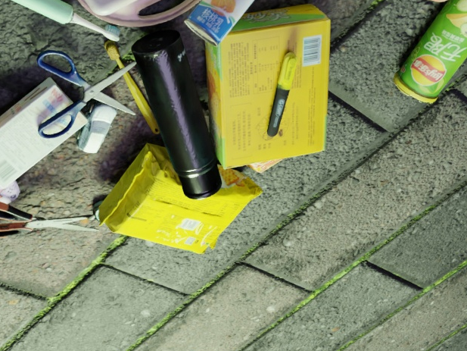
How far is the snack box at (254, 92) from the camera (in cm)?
97.1
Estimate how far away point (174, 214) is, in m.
1.074
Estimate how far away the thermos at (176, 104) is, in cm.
97.4
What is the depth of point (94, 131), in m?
0.993
